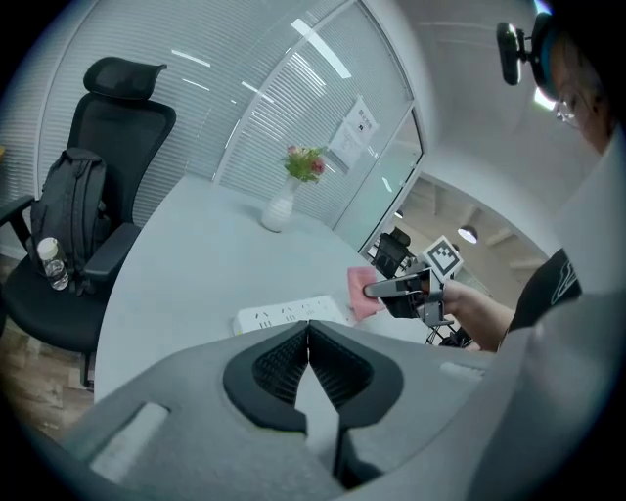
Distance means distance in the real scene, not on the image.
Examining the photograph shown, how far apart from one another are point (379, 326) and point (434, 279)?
0.726 feet

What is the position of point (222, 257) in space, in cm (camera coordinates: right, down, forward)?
(-18.3, 2.0, 27.4)

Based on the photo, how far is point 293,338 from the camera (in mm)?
85

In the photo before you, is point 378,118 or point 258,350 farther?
point 378,118

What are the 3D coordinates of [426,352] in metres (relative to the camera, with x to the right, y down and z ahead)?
(0.051, 0.047, 0.047)

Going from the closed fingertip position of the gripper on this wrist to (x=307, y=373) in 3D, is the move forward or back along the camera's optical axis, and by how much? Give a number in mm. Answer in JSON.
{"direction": "forward", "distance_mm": 61}

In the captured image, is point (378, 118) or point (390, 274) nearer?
point (378, 118)

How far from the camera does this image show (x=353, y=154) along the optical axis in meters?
1.07

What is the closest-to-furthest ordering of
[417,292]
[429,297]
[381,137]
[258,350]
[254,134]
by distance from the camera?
1. [258,350]
2. [429,297]
3. [417,292]
4. [254,134]
5. [381,137]

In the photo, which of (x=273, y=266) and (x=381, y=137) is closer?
(x=273, y=266)

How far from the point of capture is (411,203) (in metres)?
4.02

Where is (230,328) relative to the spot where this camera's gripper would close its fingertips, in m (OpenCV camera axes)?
(-0.118, 0.055, 0.060)

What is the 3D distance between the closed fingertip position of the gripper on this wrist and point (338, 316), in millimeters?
188

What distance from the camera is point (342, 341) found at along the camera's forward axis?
0.233ft

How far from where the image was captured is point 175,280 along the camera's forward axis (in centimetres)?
17.2

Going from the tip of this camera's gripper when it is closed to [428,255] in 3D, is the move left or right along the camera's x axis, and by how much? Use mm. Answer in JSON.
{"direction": "right", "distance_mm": 199}

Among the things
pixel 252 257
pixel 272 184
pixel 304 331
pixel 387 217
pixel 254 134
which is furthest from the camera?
pixel 387 217

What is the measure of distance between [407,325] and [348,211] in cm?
125.9

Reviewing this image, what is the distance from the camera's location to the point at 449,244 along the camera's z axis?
21.7 cm

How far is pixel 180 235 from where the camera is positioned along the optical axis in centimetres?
24.8

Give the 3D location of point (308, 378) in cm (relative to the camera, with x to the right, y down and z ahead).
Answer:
(-0.5, 18.0, 16.5)

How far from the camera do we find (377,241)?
2245mm

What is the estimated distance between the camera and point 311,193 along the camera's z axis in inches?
42.81

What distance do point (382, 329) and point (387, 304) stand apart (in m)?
0.14

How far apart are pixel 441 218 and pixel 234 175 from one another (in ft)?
16.59

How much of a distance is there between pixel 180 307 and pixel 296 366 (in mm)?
174

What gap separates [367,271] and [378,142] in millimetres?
1416
